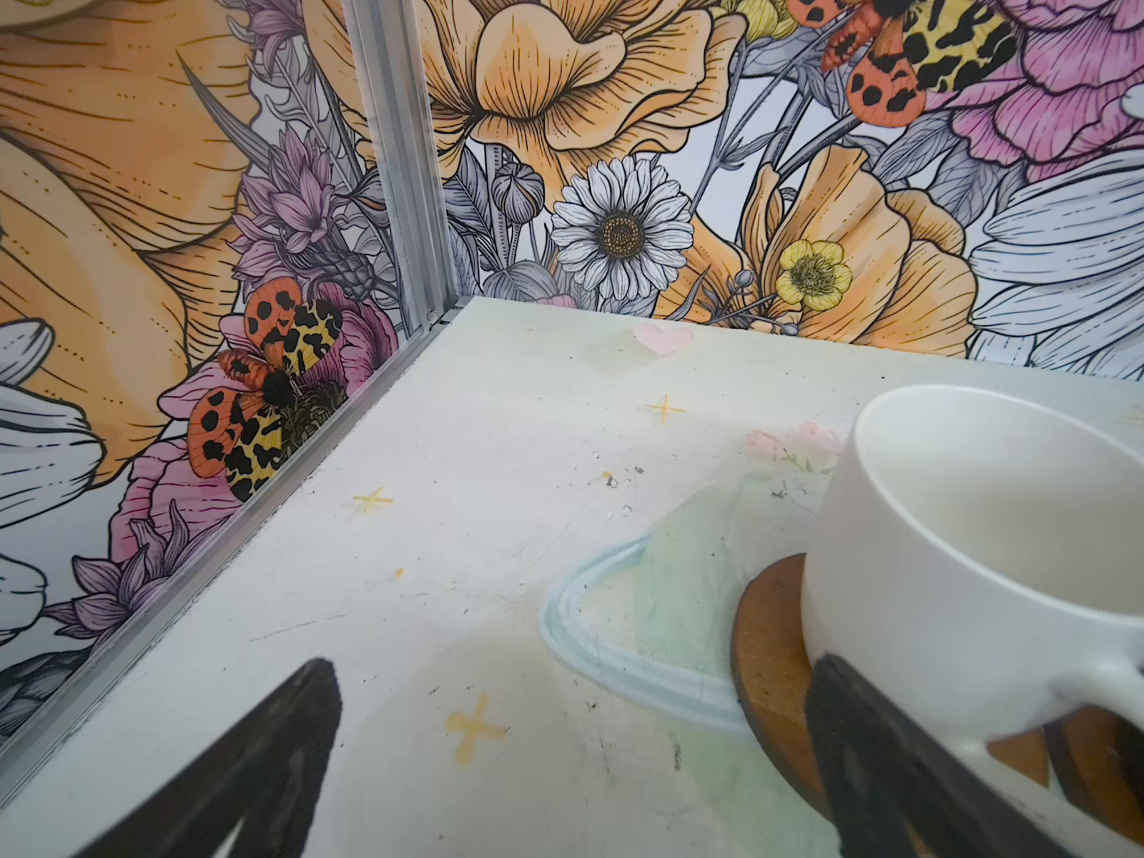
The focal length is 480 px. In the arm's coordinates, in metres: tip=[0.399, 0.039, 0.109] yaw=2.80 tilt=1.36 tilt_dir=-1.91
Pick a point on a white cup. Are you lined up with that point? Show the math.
White cup: at (962, 516)
Spot straight below the gripper: (580, 835)
Gap right in the picture ≈ 0.136 m
Gap up in the picture ≈ 0.068 m
Picture right, in the arm's axes = (cos(yaw), sin(yaw)) = (cos(2.80), sin(2.80)) = (-0.942, 0.335)
Picture up, in the arm's axes = (-sin(yaw), cos(yaw)) = (-0.335, -0.942)
Move = gap right × picture right + gap up × picture up = 0.136 × (-0.942, 0.335) + 0.068 × (-0.335, -0.942) = (-0.151, -0.018) m
Goal = tip + move = (0.399, 0.039) + (-0.151, -0.018) = (0.248, 0.021) m
Length of the move = √((-0.151)² + (-0.018)²) = 0.152 m
Lined up (within 0.02 m)? 0.152 ≥ 0.02, so no
